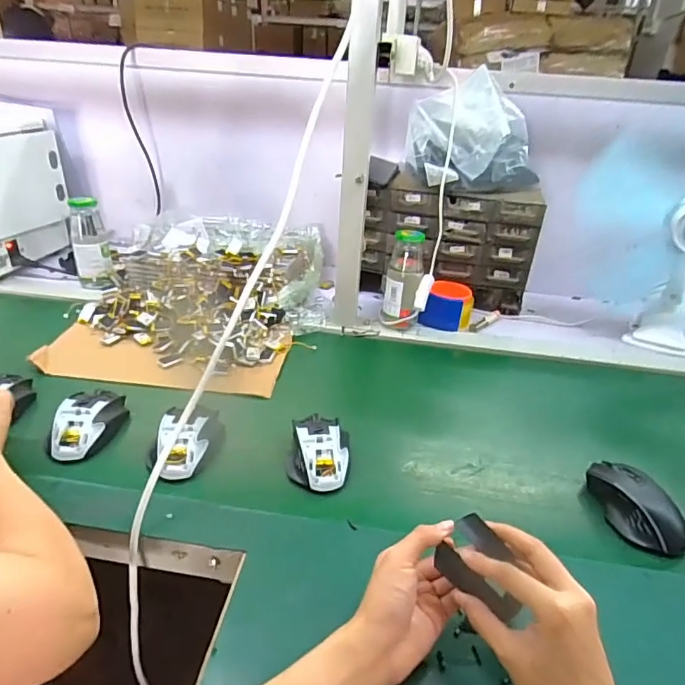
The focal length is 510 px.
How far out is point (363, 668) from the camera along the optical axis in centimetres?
34.4

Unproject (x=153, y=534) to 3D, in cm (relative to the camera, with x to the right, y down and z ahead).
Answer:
(-18.5, 18.8, 49.8)

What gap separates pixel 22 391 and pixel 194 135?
632 millimetres

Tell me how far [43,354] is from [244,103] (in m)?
0.600

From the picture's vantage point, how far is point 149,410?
68.1 centimetres

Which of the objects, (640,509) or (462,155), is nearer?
(640,509)

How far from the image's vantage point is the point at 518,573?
13.88 inches

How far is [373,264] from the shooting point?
0.975 metres

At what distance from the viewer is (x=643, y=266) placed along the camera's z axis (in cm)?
103.3

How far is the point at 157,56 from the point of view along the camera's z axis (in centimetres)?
98.1

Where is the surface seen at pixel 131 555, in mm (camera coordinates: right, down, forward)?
(-206, 209, 499)

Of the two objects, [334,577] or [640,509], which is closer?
[334,577]

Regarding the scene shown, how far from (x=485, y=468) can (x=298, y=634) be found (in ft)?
0.939

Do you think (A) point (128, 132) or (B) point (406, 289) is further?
(A) point (128, 132)

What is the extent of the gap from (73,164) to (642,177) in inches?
46.88

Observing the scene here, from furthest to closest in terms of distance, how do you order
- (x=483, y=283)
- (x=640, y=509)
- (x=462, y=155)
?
(x=483, y=283) → (x=462, y=155) → (x=640, y=509)

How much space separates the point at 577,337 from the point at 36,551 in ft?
2.925

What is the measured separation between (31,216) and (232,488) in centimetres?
76.8

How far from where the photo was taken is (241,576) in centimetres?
46.8

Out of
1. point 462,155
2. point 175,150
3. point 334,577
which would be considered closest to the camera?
point 334,577

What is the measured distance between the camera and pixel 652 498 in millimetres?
536

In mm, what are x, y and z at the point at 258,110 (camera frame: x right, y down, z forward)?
(-164, -457, 1003)

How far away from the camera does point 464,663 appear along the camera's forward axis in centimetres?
41.3
